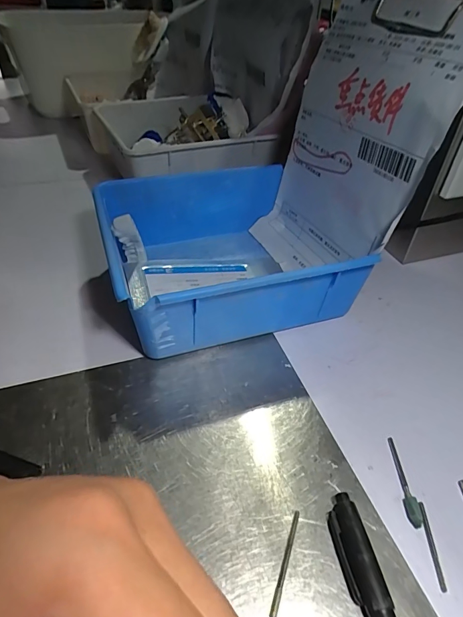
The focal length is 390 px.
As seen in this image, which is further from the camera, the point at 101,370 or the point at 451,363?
the point at 451,363

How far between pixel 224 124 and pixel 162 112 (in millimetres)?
101

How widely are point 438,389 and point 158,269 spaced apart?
21.4 centimetres

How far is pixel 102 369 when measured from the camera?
0.822 feet

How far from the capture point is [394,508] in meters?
0.20

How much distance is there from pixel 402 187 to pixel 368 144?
4.1 cm

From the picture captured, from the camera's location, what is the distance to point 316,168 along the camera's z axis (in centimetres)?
30.7

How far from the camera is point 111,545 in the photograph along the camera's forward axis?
0.09 metres

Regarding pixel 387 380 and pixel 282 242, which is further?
pixel 282 242

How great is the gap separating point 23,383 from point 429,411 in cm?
25.3

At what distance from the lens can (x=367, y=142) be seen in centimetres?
25.3

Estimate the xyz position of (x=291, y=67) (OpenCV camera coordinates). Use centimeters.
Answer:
(5.5, -22.1, 35.4)

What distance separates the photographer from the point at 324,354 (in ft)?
0.88

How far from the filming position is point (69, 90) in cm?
54.2

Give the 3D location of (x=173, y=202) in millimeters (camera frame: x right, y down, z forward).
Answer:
(-49, -89, 325)

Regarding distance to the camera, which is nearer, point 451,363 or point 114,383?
point 114,383

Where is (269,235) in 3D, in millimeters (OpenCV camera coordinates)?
(35, -67, 356)

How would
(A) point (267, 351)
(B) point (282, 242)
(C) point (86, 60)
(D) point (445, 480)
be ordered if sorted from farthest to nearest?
(C) point (86, 60), (B) point (282, 242), (A) point (267, 351), (D) point (445, 480)

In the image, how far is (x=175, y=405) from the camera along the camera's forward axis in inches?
9.10

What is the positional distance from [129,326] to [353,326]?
164 mm

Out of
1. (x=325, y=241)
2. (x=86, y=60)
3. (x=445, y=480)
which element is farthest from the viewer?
(x=86, y=60)

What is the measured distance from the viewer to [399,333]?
0.956 ft

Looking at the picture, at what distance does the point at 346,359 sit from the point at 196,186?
7.22 inches
